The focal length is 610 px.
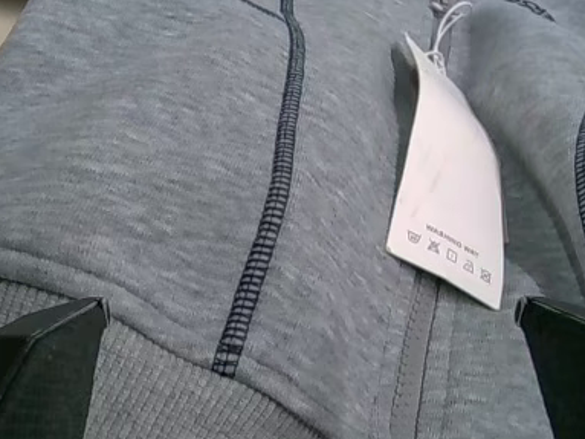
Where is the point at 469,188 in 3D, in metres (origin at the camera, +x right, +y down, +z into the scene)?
(0.061, -0.010, 0.211)

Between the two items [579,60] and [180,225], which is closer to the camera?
[180,225]

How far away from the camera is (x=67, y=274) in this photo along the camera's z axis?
117 millimetres

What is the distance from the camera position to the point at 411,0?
1.065 feet

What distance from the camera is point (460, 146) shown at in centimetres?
22.4

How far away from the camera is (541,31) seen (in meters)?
0.275

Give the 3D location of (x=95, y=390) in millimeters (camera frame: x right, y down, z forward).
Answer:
(-35, 30, 103)

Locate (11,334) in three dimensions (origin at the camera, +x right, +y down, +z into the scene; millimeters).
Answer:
(-35, 14, 73)

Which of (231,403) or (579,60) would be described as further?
(579,60)

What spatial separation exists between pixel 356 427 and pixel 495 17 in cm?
22.8

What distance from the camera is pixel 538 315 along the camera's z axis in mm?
96

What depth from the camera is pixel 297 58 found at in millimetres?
209

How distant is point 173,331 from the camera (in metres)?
0.119

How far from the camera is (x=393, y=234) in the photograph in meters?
0.177

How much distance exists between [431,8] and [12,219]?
0.881 feet

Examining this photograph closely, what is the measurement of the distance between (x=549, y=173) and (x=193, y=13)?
131mm

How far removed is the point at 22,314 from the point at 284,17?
160 millimetres

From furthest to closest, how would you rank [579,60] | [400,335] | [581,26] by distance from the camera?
1. [581,26]
2. [579,60]
3. [400,335]

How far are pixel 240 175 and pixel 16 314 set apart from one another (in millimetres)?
65

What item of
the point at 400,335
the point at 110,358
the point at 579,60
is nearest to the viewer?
the point at 110,358

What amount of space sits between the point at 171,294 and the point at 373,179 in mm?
85

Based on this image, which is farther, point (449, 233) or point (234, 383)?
point (449, 233)

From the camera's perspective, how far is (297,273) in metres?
0.145
